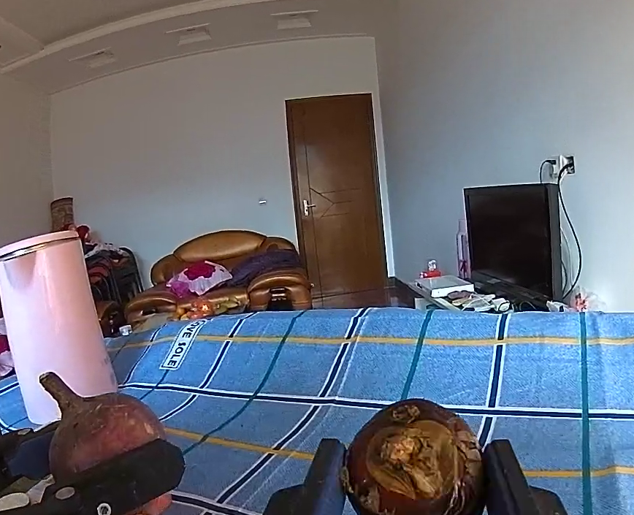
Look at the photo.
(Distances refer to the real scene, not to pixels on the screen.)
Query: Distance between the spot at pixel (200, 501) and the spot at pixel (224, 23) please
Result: About 4.25 meters
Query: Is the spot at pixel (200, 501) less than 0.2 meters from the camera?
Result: Nope
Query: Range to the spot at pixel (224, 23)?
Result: About 3.72 meters
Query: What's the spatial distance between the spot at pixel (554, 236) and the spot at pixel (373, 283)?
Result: About 3.30 meters
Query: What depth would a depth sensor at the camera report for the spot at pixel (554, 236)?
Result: About 1.43 meters
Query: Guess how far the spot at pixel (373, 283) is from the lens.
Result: About 4.71 meters
